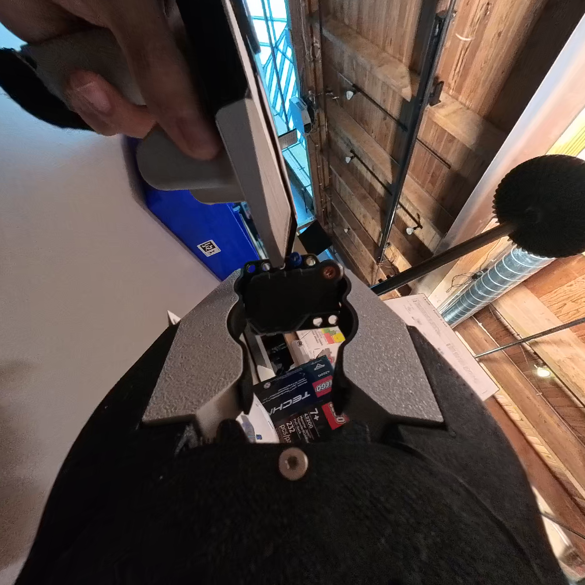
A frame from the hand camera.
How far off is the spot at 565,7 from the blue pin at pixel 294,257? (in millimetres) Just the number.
3162

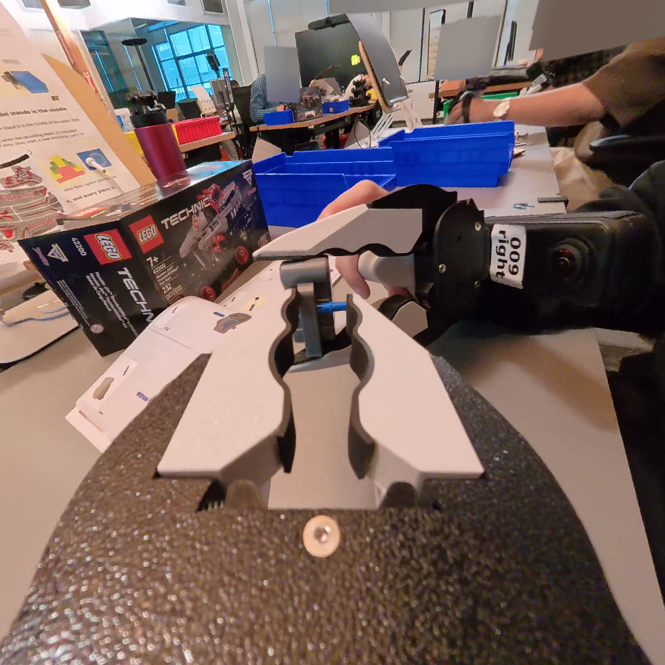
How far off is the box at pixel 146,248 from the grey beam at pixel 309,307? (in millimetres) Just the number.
255

